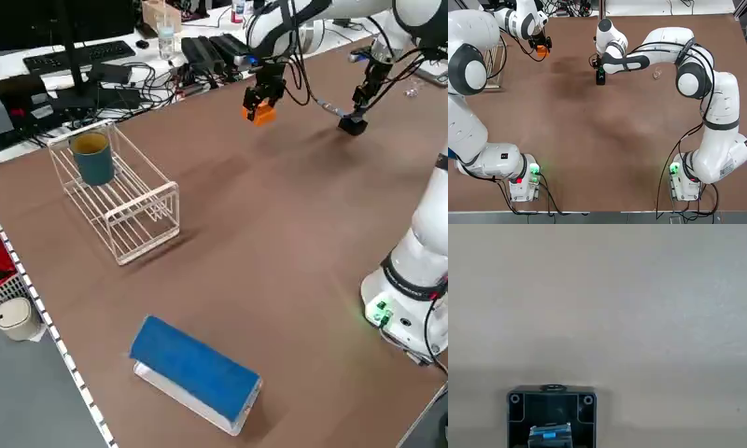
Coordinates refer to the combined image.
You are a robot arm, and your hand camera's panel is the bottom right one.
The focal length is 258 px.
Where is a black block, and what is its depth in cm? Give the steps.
Position in the image: (553, 407)
Edge pixels: (507, 419), (596, 420)
Size in pixels = sqrt((596 - 507)^2 + (420 - 419)^2) = 89 px
Real size ≈ 7.1 cm
Depth = focal length * real size / size in pixels = 258 * 7.1 / 89 = 20.6 cm
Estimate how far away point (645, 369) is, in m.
0.23
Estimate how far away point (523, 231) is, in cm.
23.2
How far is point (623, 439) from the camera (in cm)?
23.5
